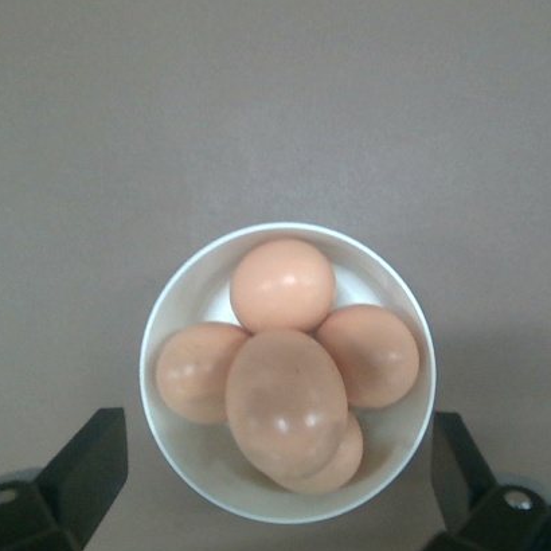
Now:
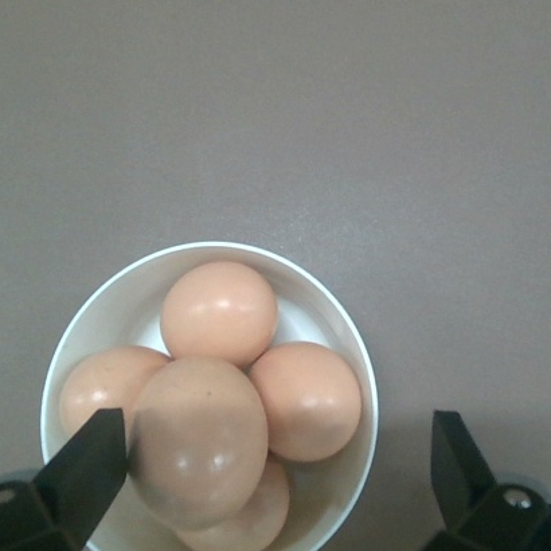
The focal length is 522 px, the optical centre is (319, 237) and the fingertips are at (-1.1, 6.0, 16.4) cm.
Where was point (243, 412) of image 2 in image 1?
[324, 377]
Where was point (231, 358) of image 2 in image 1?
[301, 326]
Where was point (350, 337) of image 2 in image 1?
[401, 294]
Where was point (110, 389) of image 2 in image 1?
[201, 363]
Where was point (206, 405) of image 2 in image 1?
[294, 374]
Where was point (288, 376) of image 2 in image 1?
[354, 340]
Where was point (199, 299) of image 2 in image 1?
[266, 277]
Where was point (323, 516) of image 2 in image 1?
[392, 451]
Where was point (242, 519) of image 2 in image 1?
[329, 460]
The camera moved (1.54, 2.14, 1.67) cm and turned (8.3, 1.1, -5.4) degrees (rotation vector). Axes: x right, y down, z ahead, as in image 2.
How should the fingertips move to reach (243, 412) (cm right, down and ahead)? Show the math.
In image 1: (324, 377)
Lens distortion: small
Corrected for the turn = (324, 377) rotated by (-8.3, -1.1, 5.4) degrees = (296, 461)
Disparity in x = 296 - 243 = 53 px
Pixels from centre = 296 - 319 = -23 px
Depth = (focal length * move right - pixels from centre * move ahead) / disparity = (522 * 1.54 - (-23) * 1.67) / 53 = (803.88 - (-38.41)) / 53 = 842.29 / 53 = 15.9 cm
Right of the camera = (x - centre x) * depth / focal length = (243 - 319) * 15.9 / 522 = -2.3 cm
Down from the camera = (y - centre y) * depth / focal length = (412 - 237) * 15.9 / 522 = 5.3 cm
Offset = (right, down, depth) - fingertips = (-2.3, 5.3, 15.9) - (-1.1, 6.0, 16.4) = (-1.2, -0.7, -0.5) cm
Between the fingers? yes
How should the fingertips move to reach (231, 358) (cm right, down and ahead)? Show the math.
In image 1: (301, 326)
Lens distortion: small
Corrected for the turn = (301, 326) rotated by (-8.3, -1.1, 5.4) degrees = (278, 404)
Disparity in x = 278 - 231 = 47 px
Pixels from centre = 278 - 319 = -41 px
Depth = (focal length * move right - pixels from centre * move ahead) / disparity = (522 * 1.54 - (-41) * 1.67) / 47 = (803.88 - (-68.47)) / 47 = 872.35 / 47 = 18.6 cm
Right of the camera = (x - centre x) * depth / focal length = (231 - 319) * 18.6 / 522 = -3.1 cm
Down from the camera = (y - centre y) * depth / focal length = (358 - 237) * 18.6 / 522 = 4.3 cm
Offset = (right, down, depth) - fingertips = (-3.1, 4.3, 18.6) - (-1.1, 6.0, 16.4) = (-2.0, -1.7, 2.2) cm
Between the fingers? no
